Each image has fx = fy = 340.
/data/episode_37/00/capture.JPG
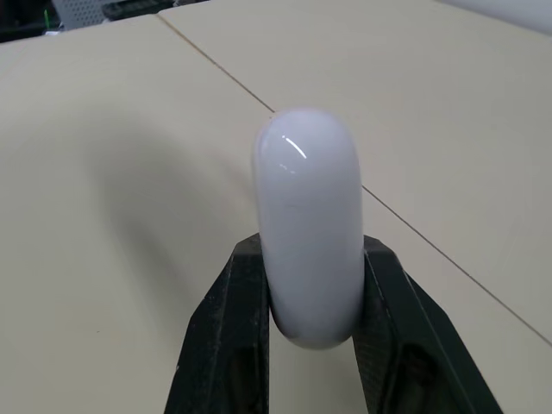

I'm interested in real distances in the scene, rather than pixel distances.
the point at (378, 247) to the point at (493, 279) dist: 6 inches
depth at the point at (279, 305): 3 inches
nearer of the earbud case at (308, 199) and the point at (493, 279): The earbud case at (308, 199)
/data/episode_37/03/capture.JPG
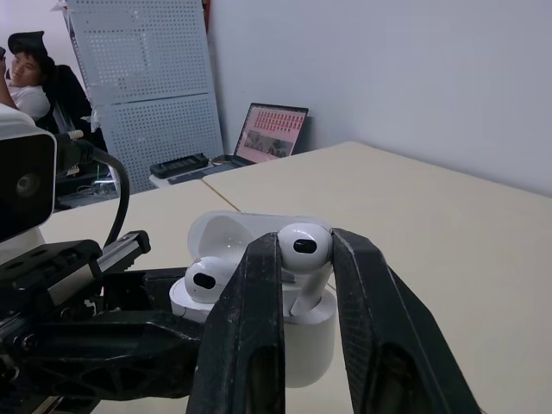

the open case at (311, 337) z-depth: 4 inches
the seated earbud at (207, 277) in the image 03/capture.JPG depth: 4 inches
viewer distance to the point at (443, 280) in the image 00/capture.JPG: 8 inches
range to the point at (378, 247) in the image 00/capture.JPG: 3 inches
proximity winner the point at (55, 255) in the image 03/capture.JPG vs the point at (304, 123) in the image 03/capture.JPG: The point at (55, 255) in the image 03/capture.JPG
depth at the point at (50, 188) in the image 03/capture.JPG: 5 inches
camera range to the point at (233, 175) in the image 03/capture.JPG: 28 inches
